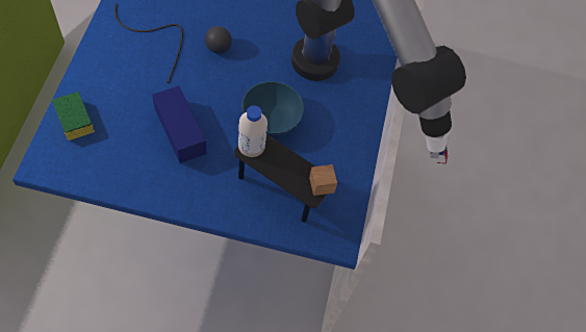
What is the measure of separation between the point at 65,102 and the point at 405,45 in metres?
0.79

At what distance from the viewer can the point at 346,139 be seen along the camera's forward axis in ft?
5.14

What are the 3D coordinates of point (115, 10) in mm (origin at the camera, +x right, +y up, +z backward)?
(-454, 395, -1681)

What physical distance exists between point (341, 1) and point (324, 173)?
15.99 inches

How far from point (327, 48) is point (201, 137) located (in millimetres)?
379

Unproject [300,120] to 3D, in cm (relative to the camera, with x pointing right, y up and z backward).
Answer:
(1.7, 10.7, -152.2)

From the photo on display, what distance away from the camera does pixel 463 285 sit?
2.06m

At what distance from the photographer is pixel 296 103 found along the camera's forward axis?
1.57 m

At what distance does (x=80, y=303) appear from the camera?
1920 millimetres

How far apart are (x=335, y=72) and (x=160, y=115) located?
18.02 inches

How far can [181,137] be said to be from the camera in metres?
1.46

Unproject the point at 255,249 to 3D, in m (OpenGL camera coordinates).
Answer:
(-0.119, -0.264, -2.053)

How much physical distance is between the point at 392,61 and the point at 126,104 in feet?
2.24

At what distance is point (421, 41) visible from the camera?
46.35 inches

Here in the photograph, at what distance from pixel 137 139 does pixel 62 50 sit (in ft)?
3.34

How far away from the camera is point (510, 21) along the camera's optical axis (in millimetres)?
2622

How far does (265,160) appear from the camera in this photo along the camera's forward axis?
55.18 inches

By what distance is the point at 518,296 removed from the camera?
6.754ft
